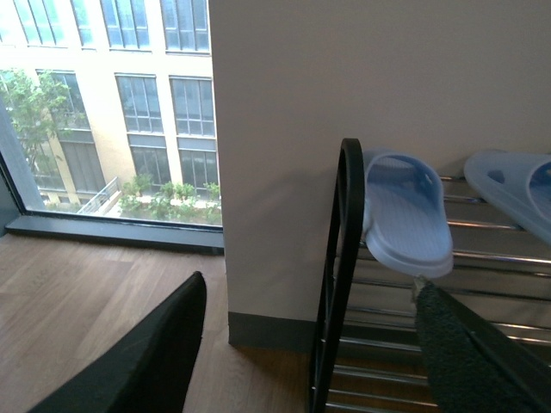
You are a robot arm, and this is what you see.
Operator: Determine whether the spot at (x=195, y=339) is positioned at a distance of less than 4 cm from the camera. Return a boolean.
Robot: False
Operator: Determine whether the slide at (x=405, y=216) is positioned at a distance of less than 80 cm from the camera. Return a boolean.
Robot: True
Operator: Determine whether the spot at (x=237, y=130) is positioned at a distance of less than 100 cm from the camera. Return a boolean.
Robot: True
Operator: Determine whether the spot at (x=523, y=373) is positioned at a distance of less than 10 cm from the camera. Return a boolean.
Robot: True
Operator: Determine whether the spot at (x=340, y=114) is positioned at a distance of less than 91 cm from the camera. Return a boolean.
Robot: True
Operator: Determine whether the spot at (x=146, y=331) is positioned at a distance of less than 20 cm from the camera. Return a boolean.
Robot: True
